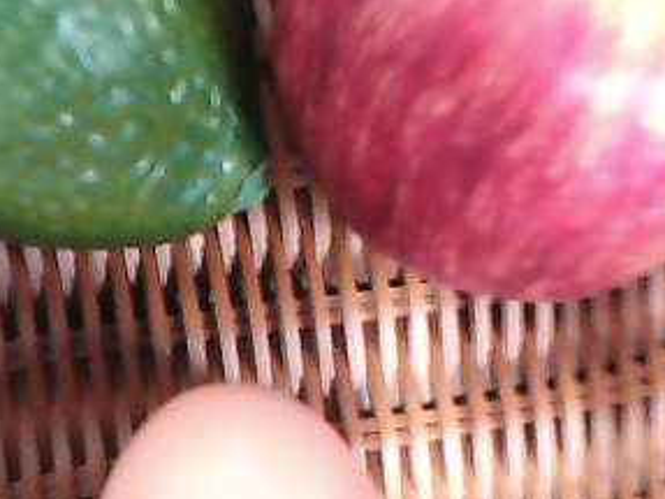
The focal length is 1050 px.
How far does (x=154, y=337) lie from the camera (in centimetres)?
17.0

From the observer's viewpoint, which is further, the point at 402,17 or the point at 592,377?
the point at 592,377

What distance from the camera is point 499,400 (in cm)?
17.6

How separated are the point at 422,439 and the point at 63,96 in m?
0.083

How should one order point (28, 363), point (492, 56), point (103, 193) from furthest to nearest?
1. point (28, 363)
2. point (103, 193)
3. point (492, 56)

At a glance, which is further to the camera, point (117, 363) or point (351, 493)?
point (117, 363)

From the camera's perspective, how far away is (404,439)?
0.173 meters

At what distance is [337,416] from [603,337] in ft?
0.154

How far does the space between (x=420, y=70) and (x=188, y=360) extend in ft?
0.251

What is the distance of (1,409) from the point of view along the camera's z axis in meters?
0.166

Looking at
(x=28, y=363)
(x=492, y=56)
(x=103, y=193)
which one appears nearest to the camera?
(x=492, y=56)

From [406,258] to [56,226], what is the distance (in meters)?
0.046

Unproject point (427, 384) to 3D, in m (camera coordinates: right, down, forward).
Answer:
(0.016, 0.023, 0.176)

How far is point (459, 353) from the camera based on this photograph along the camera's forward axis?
17.6 cm

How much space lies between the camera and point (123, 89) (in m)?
0.128

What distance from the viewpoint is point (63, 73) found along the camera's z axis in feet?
0.410

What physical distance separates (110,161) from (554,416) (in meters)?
0.088

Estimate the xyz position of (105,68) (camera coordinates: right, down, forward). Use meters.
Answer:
(-0.027, -0.021, 0.127)

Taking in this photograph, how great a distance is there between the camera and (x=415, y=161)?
0.120 meters

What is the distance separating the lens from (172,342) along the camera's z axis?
0.171 meters

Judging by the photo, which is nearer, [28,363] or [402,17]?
[402,17]

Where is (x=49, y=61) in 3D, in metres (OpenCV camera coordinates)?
(-0.033, -0.021, 0.124)

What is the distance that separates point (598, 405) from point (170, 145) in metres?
0.087
